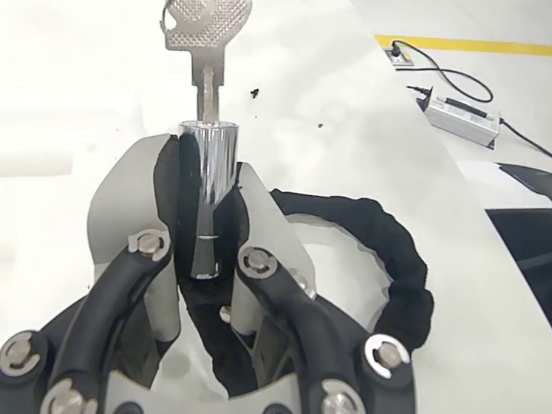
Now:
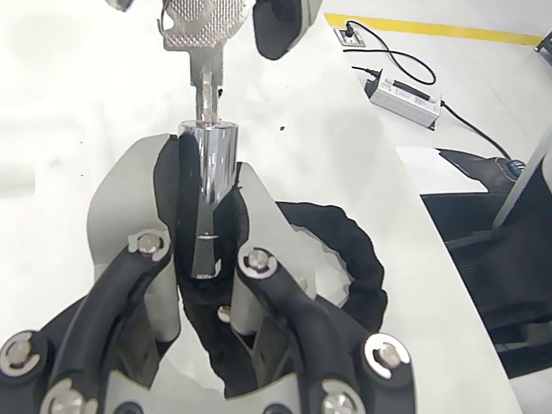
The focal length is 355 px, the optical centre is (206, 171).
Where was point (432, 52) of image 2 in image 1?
[488, 69]
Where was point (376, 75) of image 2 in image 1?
[426, 93]
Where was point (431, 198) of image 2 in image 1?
[496, 214]
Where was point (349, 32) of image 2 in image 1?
[396, 51]
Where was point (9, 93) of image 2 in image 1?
[56, 93]
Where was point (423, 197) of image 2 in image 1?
[488, 212]
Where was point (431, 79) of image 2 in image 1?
[487, 96]
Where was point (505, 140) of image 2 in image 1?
out of view
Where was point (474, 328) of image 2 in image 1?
[546, 342]
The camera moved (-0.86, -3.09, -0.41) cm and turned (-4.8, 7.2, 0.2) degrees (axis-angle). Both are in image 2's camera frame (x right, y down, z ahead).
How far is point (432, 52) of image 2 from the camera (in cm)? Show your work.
Same point in image 1: (488, 69)
Lens distortion: too large to triangulate
Depth by eye ≈ 167.1 cm
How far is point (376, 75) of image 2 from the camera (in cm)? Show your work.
Same point in image 1: (426, 93)
Lens distortion: small
Corrected for the turn = (426, 93) rotated by (4.8, -7.2, -0.2) degrees = (372, 67)
Parallax in y = 67 - 75 = -8 px, too small to triangulate
Depth by eye ≈ 141.2 cm
